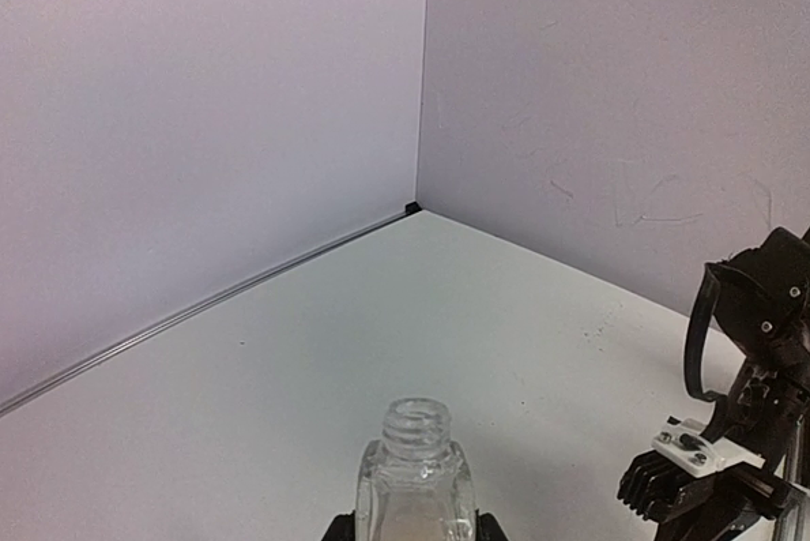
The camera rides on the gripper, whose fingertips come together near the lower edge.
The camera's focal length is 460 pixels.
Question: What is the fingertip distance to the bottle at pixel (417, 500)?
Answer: Distance is 2.1 centimeters.

